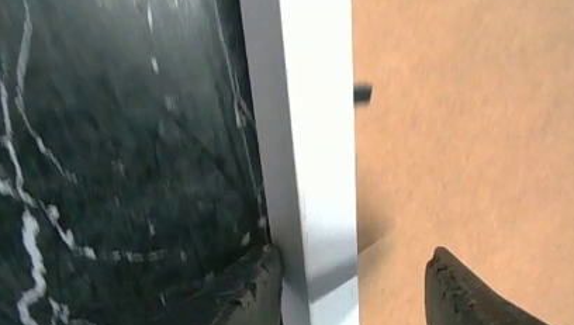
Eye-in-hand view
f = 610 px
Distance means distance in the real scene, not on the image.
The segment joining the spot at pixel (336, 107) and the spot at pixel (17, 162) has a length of 0.058 m.
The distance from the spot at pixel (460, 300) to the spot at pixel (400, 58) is 0.059 m.
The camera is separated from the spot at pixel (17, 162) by 0.107 m.
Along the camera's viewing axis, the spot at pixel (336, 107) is 0.124 m out.
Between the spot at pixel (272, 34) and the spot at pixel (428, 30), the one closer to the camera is the spot at pixel (272, 34).
